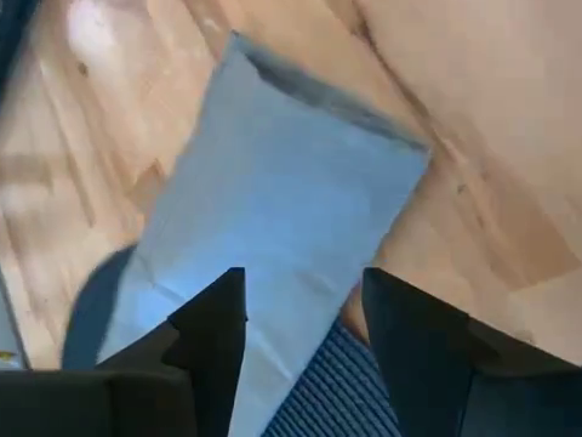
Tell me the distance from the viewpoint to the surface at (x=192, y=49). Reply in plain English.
The range from the camera to the surface at (x=192, y=49) is 0.209 m.
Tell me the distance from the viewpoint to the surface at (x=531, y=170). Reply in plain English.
The range from the camera to the surface at (x=531, y=170) is 0.125 m.
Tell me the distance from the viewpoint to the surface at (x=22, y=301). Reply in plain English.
The range from the camera to the surface at (x=22, y=301) is 0.392 m.
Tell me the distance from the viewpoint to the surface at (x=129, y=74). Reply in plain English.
The range from the camera to the surface at (x=129, y=74) is 0.245 m.
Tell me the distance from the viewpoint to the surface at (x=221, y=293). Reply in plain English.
The range from the camera to the surface at (x=221, y=293) is 0.085 m.
